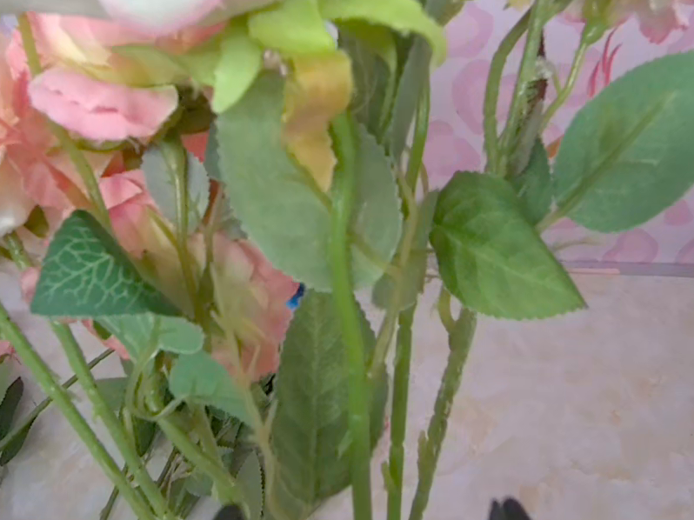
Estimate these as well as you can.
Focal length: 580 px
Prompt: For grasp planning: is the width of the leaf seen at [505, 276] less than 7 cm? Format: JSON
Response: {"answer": true}

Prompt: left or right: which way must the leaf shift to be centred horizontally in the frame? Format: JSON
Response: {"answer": "left"}

